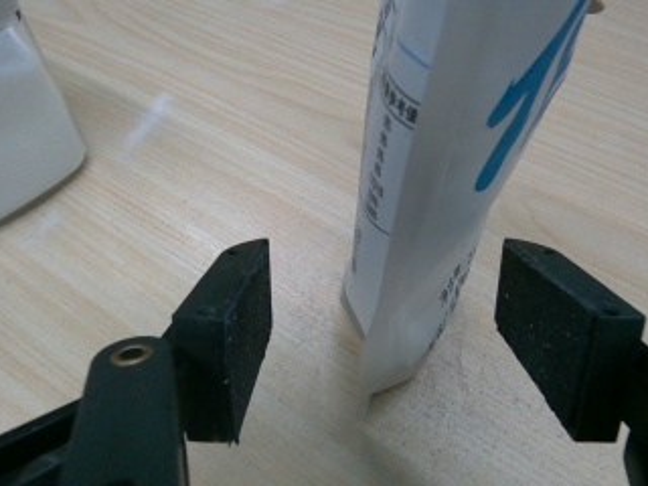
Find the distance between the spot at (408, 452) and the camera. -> Its depth is about 5.4 in.
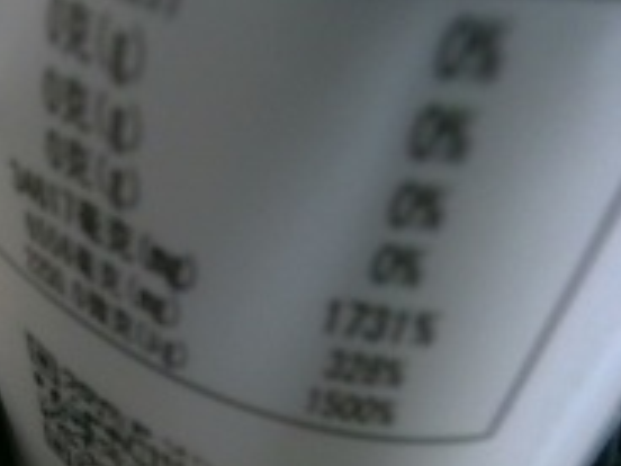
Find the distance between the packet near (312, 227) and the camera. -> Its depth is about 1.8 in.
